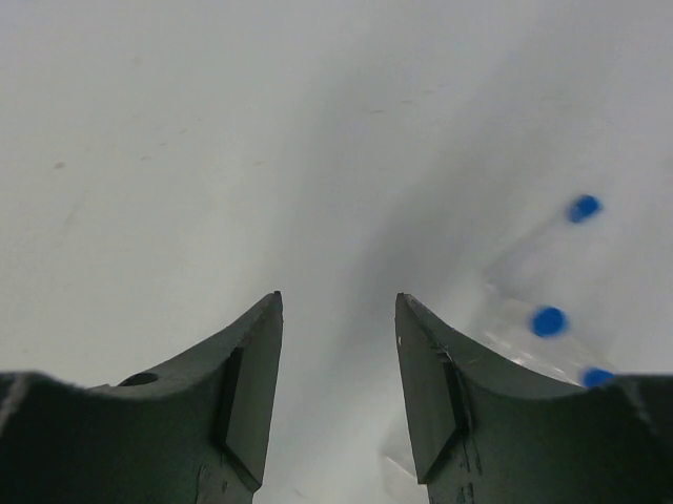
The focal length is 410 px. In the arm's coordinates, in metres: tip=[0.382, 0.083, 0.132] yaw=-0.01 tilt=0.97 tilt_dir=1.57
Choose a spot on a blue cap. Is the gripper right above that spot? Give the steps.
Blue cap: pixel (548, 319)
Spot straight below the gripper: (342, 295)
Gap right in the image ≈ 0.129 m
Gap up in the image ≈ -0.016 m
Image right, in the arm's axes = (cos(yaw), sin(yaw)) = (cos(-0.01), sin(-0.01)) = (1.000, -0.010)
Image up, in the arm's axes = (-sin(yaw), cos(yaw)) = (0.010, 1.000)
Move = gap right × image right + gap up × image up = 0.129 × (1.000, -0.010) + (-0.016) × (0.010, 1.000) = (0.129, -0.017) m
Target = tip + move = (0.382, 0.083) + (0.129, -0.017) = (0.511, 0.066) m
Length of the move = √(0.129² + (-0.017)²) = 0.130 m
Lined up (within 0.02 m)? 0.130 ≥ 0.02, so no
